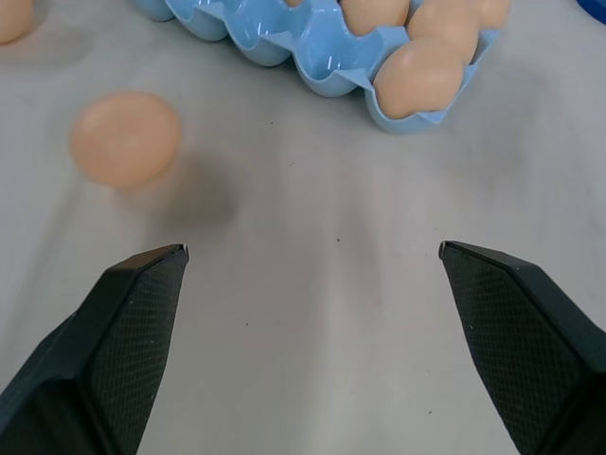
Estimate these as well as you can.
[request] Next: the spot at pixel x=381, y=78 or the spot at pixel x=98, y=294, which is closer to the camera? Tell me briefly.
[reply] I'd say the spot at pixel x=98, y=294.
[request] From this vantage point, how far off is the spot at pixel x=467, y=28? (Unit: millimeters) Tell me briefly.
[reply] 222 mm or so.
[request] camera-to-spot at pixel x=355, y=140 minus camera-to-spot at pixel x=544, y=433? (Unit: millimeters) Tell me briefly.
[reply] It's 155 mm deeper.
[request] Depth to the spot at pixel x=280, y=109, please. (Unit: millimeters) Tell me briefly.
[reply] The depth is 227 mm.
